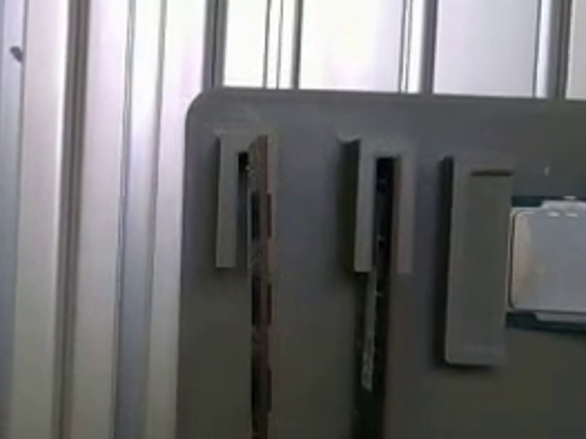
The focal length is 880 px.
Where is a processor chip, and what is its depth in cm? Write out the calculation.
Pixel: (573, 244)
Opposite edges: (570, 329), (575, 199)
Size in the image = sqrt((575 - 570)^2 + (329 - 199)^2) = 130 px
Real size ≈ 3.6 cm
Distance = focal length * real size / size in the image = 880 * 3.6 / 130 = 24.4 cm
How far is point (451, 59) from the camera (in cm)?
25.4
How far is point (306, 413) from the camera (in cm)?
25.3
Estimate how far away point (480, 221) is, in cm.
24.2
